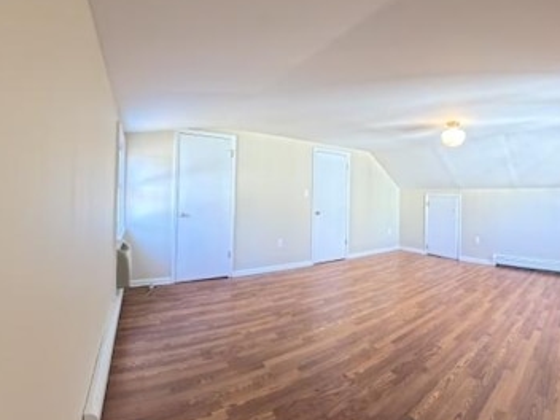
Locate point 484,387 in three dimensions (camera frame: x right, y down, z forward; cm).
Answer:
(126, 108, 233)

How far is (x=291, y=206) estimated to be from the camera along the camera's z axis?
6.31 meters

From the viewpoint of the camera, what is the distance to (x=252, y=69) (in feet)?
8.34

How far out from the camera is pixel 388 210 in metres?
8.28

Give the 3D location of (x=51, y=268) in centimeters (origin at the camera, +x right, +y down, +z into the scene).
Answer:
(-64, 16, 127)

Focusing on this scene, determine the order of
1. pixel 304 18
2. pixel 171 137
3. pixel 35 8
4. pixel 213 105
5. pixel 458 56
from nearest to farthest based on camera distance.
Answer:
pixel 35 8 → pixel 304 18 → pixel 458 56 → pixel 213 105 → pixel 171 137

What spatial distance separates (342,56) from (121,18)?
113cm

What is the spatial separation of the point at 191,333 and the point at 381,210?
549 cm

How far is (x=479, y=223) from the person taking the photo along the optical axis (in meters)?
6.65

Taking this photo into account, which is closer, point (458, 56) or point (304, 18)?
point (304, 18)

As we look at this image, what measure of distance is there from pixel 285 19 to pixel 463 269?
557 cm

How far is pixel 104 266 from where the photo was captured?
9.62ft

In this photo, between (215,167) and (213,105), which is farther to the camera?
(215,167)

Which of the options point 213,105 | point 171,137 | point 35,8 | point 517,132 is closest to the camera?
point 35,8

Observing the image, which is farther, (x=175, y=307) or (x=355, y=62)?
(x=175, y=307)

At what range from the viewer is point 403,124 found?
4.38m

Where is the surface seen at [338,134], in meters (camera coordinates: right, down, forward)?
(0.84, -1.05, 5.40)

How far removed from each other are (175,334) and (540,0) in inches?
131

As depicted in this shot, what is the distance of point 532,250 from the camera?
590 cm

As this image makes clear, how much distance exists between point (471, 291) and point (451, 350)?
211 centimetres

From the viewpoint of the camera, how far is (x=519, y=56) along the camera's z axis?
2071 millimetres

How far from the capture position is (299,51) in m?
2.19

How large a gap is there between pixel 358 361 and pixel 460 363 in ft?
2.34
